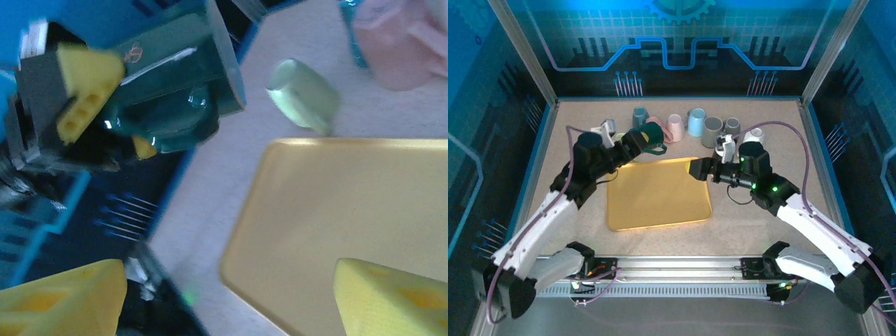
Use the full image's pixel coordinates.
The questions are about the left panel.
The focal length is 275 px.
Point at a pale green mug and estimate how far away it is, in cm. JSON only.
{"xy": [304, 95], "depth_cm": 39.6}
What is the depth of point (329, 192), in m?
0.382
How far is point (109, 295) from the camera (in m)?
0.082
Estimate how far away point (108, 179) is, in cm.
69.3
